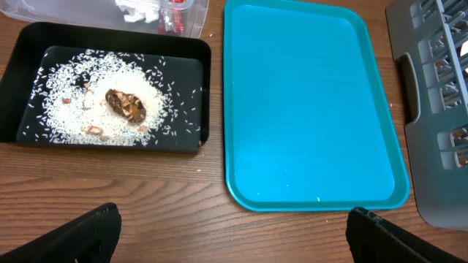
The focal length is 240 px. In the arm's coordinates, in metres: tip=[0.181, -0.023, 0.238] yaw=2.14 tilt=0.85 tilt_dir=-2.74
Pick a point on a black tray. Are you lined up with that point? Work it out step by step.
Black tray: pixel (110, 33)
Going straight down, the gripper lands at: (198, 222)
Gap right in the image ≈ -0.153 m
Gap up in the image ≈ 0.265 m
Image right, in the arm's axes = (cos(yaw), sin(yaw)) = (cos(2.14), sin(2.14)) = (-0.539, 0.842)
Image up, in the arm's axes = (-sin(yaw), cos(yaw)) = (-0.842, -0.539)
Move = gap right × image right + gap up × image up = -0.153 × (-0.539, 0.842) + 0.265 × (-0.842, -0.539) = (-0.141, -0.272) m
New position = tip + move = (0.181, -0.023) + (-0.141, -0.272) = (0.040, -0.295) m
Distance to move = √((-0.141)² + (-0.272)²) = 0.306 m
Lined up (within 0.02 m)? 0.306 ≥ 0.02, so no
